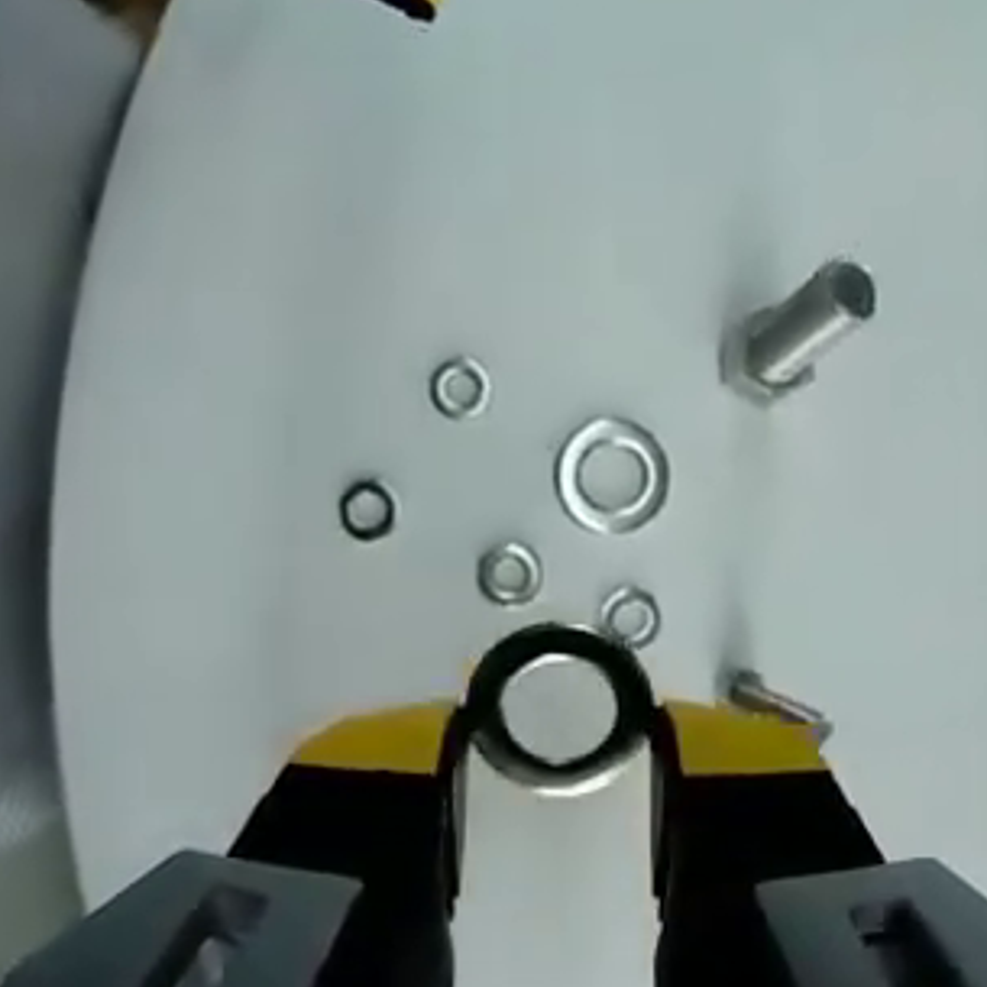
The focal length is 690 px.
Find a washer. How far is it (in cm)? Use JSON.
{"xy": [606, 432], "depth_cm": 21.6}
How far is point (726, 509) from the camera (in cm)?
21.3
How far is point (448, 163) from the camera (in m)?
0.23
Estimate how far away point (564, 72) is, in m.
0.25
